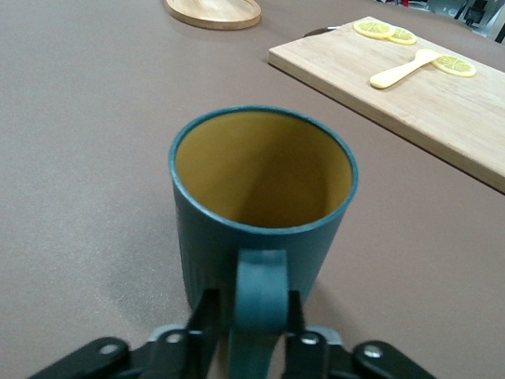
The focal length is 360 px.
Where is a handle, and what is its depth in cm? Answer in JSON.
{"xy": [259, 322], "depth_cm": 12.5}
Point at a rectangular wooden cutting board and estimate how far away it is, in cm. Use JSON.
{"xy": [491, 123], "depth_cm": 37.3}
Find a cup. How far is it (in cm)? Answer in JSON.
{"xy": [266, 178], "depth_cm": 21.8}
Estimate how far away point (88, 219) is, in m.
0.238
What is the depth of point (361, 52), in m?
0.457
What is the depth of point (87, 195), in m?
0.253
